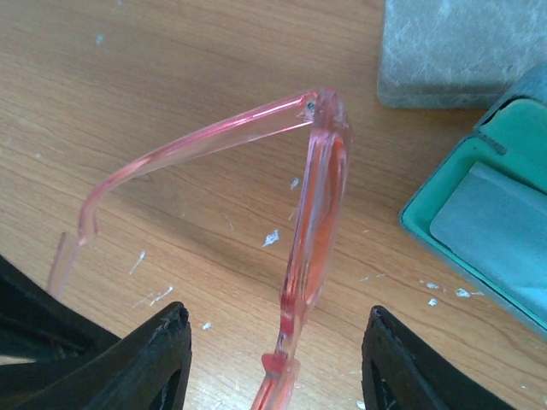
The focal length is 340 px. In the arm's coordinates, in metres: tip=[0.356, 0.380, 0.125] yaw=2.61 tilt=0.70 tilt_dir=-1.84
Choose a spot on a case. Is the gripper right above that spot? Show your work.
Case: pixel (508, 140)
Spot straight below the gripper: (319, 290)
Error right in the picture ≈ 0.099 m
Error up in the picture ≈ 0.074 m
Picture right, in the arm's axes = (cos(yaw), sin(yaw)) = (cos(2.61), sin(2.61)) = (-0.862, 0.507)
Picture up, in the arm's axes = (-sin(yaw), cos(yaw)) = (-0.507, -0.862)
Move = error right · picture right + error up · picture up = 0.099 · (-0.862, 0.507) + 0.074 · (-0.507, -0.862) = (-0.123, -0.014) m
Goal = tip + move = (0.356, 0.380) + (-0.123, -0.014) = (0.233, 0.366) m
Length of the move = √((-0.123)² + (-0.014)²) = 0.124 m
Lined up (within 0.02 m)? 0.124 ≥ 0.02, so no
